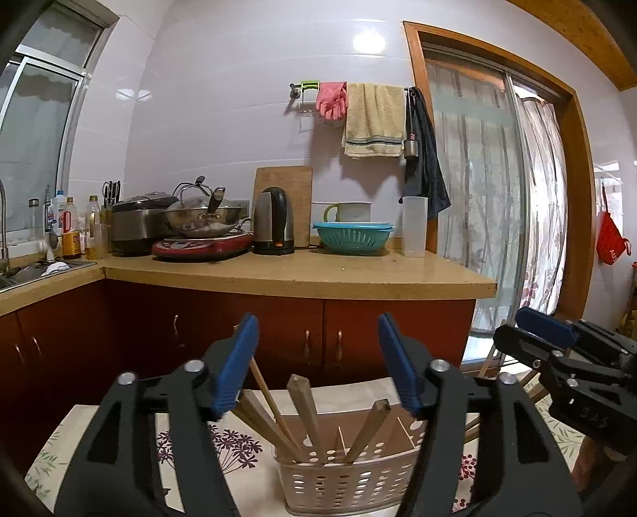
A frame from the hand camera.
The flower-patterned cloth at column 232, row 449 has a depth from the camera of 260 mm.
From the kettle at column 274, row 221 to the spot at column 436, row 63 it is 1457 mm.
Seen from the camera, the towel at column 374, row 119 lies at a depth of 884 mm.
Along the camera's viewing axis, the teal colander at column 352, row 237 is 801 mm out.
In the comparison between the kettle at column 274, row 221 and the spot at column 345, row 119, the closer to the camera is the kettle at column 274, row 221.
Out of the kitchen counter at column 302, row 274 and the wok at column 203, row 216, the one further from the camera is the wok.
